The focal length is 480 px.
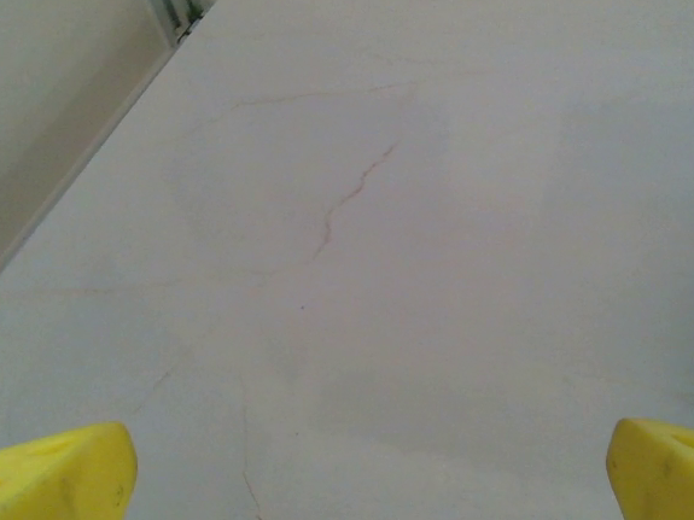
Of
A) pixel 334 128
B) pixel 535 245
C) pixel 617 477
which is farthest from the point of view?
pixel 334 128

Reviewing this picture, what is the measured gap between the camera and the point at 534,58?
13.00 inches

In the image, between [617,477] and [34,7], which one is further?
[34,7]

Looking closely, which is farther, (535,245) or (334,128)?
(334,128)

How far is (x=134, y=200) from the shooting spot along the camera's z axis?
30.0cm

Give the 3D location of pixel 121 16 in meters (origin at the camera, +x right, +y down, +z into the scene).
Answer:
(-0.204, -0.221, 0.437)

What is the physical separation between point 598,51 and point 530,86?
6.2 centimetres

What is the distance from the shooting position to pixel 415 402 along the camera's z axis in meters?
0.20

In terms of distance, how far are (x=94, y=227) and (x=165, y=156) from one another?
0.221 ft

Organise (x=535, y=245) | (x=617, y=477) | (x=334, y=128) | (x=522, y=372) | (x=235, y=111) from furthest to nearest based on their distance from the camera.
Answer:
(x=235, y=111)
(x=334, y=128)
(x=535, y=245)
(x=522, y=372)
(x=617, y=477)

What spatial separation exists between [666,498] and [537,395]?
0.391 feet

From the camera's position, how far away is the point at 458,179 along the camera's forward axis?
0.27 meters

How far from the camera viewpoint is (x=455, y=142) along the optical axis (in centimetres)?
28.9

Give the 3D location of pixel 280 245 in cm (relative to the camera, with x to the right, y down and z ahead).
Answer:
(-3.6, -0.8, 26.0)

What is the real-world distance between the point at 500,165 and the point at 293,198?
0.12m

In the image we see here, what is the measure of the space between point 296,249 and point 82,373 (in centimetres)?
12.0

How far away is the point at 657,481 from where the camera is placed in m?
0.08

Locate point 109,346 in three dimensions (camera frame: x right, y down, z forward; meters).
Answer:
(-0.117, 0.043, 0.236)

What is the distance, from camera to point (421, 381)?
0.659 ft

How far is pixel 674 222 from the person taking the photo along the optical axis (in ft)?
0.76

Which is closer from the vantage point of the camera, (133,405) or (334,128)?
(133,405)

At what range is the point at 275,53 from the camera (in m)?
0.39

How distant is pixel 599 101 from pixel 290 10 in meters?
0.28
